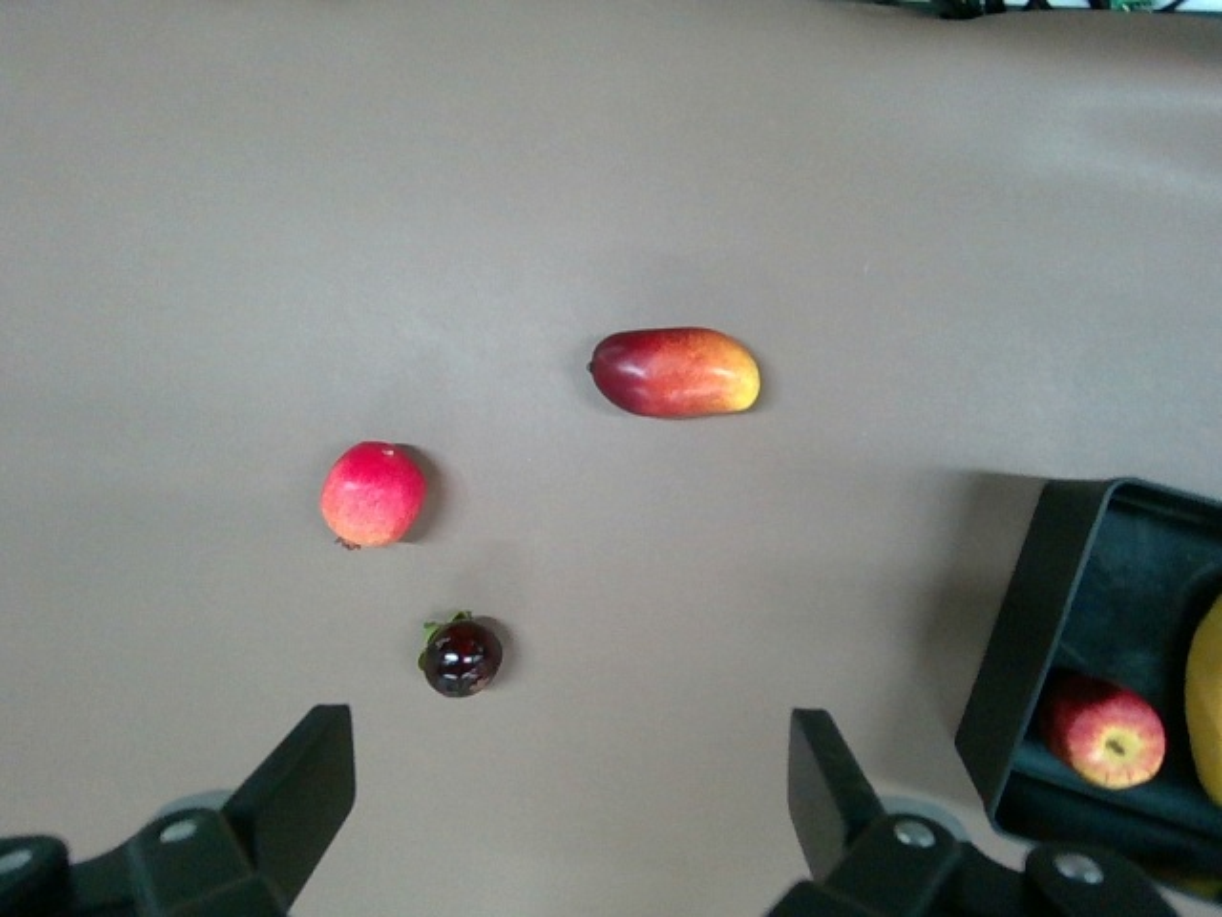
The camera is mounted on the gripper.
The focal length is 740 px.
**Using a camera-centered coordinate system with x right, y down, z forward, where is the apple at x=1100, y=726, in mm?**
[324, 174, 491]

